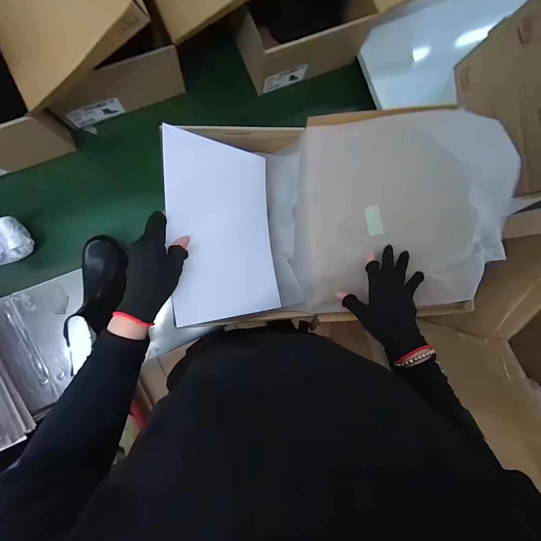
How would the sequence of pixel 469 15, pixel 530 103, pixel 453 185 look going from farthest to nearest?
pixel 469 15
pixel 530 103
pixel 453 185

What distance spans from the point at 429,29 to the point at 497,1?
14.9 cm

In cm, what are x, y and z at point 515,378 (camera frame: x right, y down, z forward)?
(40.8, 18.0, 44.5)

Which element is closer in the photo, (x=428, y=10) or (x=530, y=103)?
(x=530, y=103)

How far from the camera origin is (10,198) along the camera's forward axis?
0.57 metres

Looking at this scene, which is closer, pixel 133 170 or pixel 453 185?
pixel 453 185

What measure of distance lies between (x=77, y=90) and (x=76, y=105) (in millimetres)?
27

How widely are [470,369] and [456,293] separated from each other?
19.5 cm

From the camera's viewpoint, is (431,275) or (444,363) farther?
(444,363)

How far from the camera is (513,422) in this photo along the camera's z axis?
1.568ft

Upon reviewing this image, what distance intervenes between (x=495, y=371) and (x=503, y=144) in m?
0.38

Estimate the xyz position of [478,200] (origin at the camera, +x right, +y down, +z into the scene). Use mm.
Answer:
(321, -108, 413)

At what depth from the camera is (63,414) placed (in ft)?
0.93

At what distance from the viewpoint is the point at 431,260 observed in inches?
17.97

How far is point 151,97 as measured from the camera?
1.891 ft

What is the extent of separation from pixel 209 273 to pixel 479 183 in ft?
1.50

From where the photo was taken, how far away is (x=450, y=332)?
525 mm

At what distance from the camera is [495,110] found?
0.57 meters

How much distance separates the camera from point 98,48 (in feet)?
1.25

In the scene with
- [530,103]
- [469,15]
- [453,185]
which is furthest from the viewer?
[469,15]

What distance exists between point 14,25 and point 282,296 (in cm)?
64.1

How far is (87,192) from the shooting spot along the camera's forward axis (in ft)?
2.00

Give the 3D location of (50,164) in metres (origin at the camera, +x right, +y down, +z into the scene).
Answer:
(-0.473, -0.228, 0.572)
